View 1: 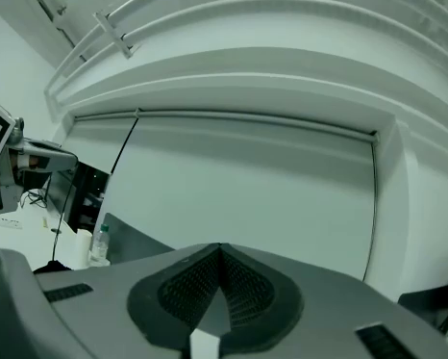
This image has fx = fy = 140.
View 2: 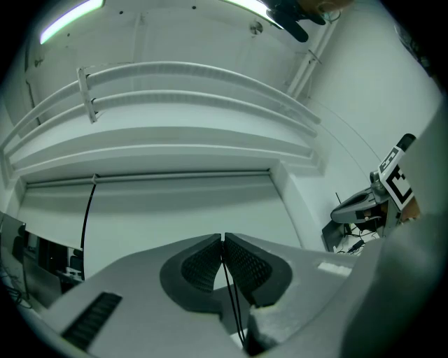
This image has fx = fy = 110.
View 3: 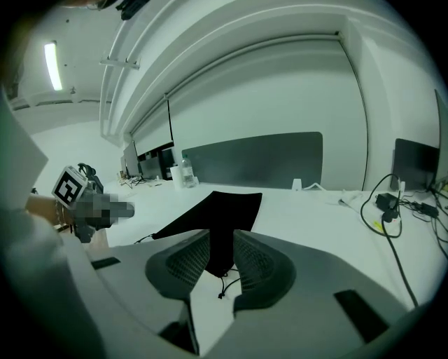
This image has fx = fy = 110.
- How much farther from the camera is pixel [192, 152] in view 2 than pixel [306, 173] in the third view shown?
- 0.376m
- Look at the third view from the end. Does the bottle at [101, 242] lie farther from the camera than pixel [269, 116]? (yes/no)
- no
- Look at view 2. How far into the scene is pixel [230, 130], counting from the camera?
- around 0.898m
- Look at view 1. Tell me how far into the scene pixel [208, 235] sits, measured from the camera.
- around 0.697m
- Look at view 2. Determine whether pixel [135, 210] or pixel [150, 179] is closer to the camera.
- pixel [135, 210]
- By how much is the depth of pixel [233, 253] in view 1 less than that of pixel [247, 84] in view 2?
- 0.496m
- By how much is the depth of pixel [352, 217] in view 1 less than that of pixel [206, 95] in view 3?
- 0.221m
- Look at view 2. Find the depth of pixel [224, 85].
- around 1.429m
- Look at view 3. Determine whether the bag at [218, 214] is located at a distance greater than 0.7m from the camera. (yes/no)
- no
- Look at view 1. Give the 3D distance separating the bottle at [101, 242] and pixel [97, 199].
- around 1.875m
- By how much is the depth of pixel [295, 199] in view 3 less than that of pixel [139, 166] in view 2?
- 0.328m
